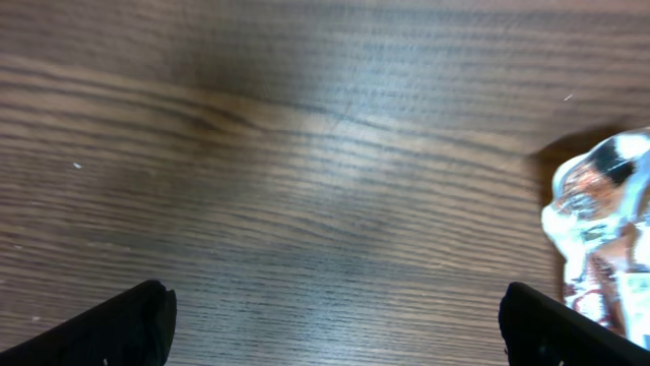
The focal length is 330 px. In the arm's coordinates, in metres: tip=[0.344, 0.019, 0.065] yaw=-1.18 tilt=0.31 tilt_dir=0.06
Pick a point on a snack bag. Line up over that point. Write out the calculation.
Snack bag: at (596, 214)
Spot straight below the gripper: (309, 229)
Gap right in the picture ≈ 0.138 m
Gap up in the picture ≈ 0.010 m
Picture right, in the arm's axes = (cos(yaw), sin(yaw)) = (cos(-1.18), sin(-1.18)) = (0.381, -0.925)
Picture up, in the arm's axes = (-sin(yaw), cos(yaw)) = (0.925, 0.381)
Move = gap right × picture right + gap up × picture up = 0.138 × (0.381, -0.925) + 0.010 × (0.925, 0.381) = (0.062, -0.124) m
Goal = tip + move = (0.344, 0.019) + (0.062, -0.124) = (0.406, -0.105) m
Length of the move = √(0.062² + (-0.124)²) = 0.139 m
Already lined up (within 0.02 m)? 0.139 ≥ 0.02, so no
